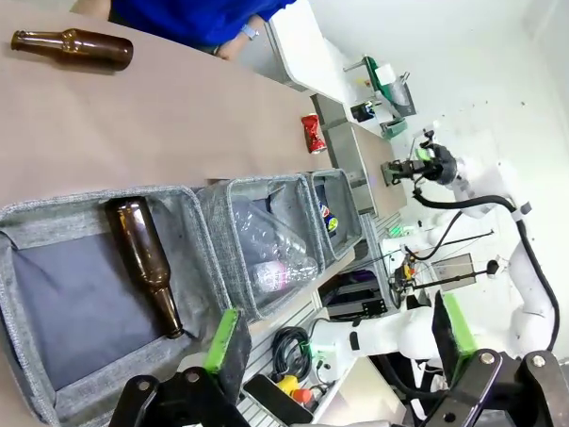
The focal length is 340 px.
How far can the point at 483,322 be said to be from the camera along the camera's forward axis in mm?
3106

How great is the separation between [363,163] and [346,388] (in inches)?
53.27

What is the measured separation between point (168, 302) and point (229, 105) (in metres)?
0.471

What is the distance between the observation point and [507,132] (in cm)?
273.4

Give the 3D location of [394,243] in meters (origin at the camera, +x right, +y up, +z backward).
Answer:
(0.688, -0.187, -2.062)

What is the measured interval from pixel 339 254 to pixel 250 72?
53.1 centimetres

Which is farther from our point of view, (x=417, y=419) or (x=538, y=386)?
(x=417, y=419)

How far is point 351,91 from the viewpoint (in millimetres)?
2151

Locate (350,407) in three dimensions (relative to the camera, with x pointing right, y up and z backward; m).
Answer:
(0.220, -0.635, -0.982)

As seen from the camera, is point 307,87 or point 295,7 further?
point 295,7

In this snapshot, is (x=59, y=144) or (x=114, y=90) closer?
(x=59, y=144)

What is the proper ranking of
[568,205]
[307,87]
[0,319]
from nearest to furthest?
[0,319] → [307,87] → [568,205]

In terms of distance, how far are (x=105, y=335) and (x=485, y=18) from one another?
344.4 cm

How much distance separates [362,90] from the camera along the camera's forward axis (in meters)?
2.251

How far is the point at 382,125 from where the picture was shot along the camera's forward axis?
102.22 inches

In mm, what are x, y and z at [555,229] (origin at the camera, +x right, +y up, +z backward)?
(2666, -146, -2607)

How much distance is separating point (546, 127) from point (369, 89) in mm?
1944

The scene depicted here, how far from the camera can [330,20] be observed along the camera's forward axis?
2.419m

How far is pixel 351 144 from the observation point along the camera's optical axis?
2.040 meters

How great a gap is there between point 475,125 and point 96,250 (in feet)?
11.080

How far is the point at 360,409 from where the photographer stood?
99.9 cm

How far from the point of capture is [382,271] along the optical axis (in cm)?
195.8

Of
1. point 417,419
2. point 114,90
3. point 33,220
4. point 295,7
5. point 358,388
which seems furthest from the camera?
point 417,419
